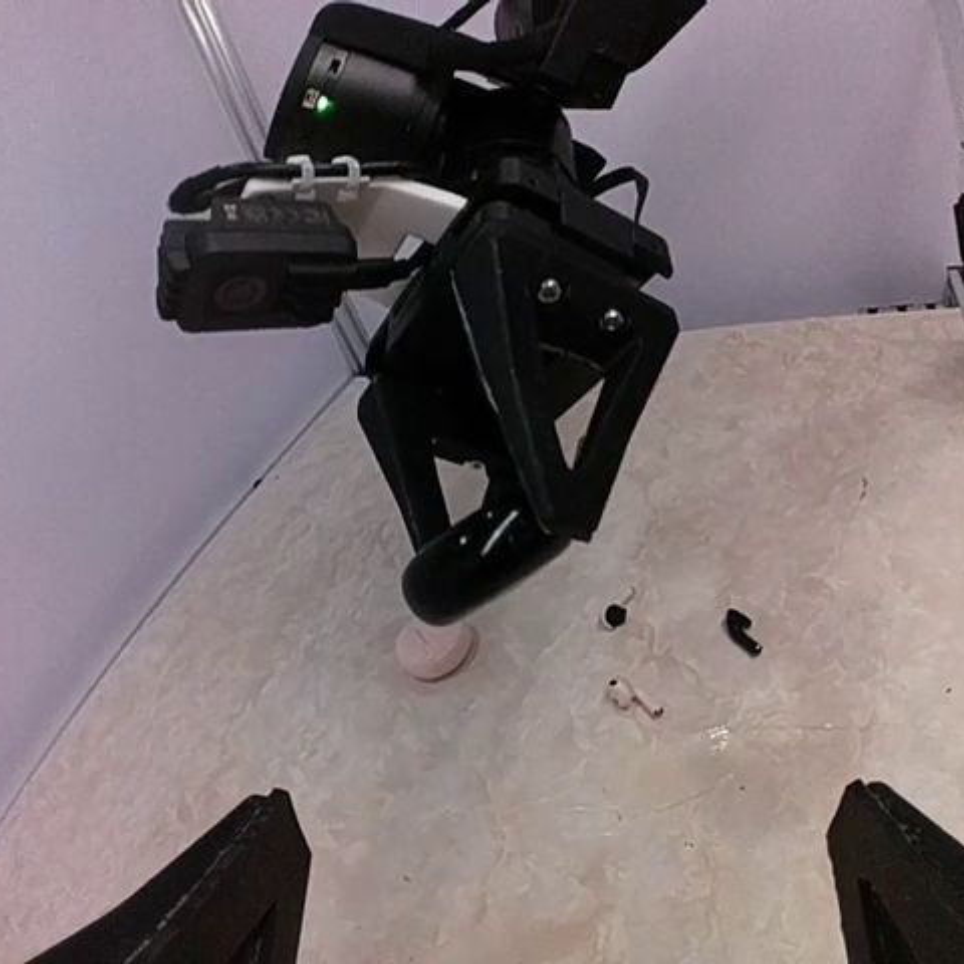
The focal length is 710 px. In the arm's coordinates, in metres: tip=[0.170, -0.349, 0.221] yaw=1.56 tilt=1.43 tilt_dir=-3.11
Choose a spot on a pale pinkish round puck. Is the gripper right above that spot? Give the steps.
Pale pinkish round puck: pixel (438, 647)
Spot straight below the gripper: below the picture
Offset right in the picture ≈ -0.142 m
Offset up in the picture ≈ 0.246 m
Picture right, in the arm's axes = (cos(yaw), sin(yaw)) = (cos(1.56), sin(1.56)) = (0.011, 1.000)
Picture up, in the arm's axes = (-sin(yaw), cos(yaw)) = (-1.000, 0.011)
Move = offset right × picture right + offset up × picture up = -0.142 × (0.011, 1.000) + 0.246 × (-1.000, 0.011) = (-0.248, -0.139) m
Target = tip + move = (0.170, -0.349) + (-0.248, -0.139) = (-0.078, -0.488) m
Distance to move = √((-0.248)² + (-0.139)²) = 0.284 m
Lined up (within 0.02 m)? 0.284 ≥ 0.02, so no
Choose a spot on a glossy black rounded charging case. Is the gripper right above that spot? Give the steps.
Glossy black rounded charging case: pixel (485, 573)
Spot straight below the gripper: below the picture
Offset right in the picture ≈ -0.023 m
Offset up in the picture ≈ 0.078 m
Picture right, in the arm's axes = (cos(yaw), sin(yaw)) = (cos(1.56), sin(1.56)) = (0.011, 1.000)
Picture up, in the arm's axes = (-sin(yaw), cos(yaw)) = (-1.000, 0.011)
Move = offset right × picture right + offset up × picture up = -0.023 × (0.011, 1.000) + 0.078 × (-1.000, 0.011) = (-0.078, -0.022) m
Target = tip + move = (0.170, -0.349) + (-0.078, -0.022) = (0.092, -0.371) m
Distance to move = √((-0.078)² + (-0.022)²) = 0.081 m
Lined up (within 0.02 m)? 0.081 ≥ 0.02, so no
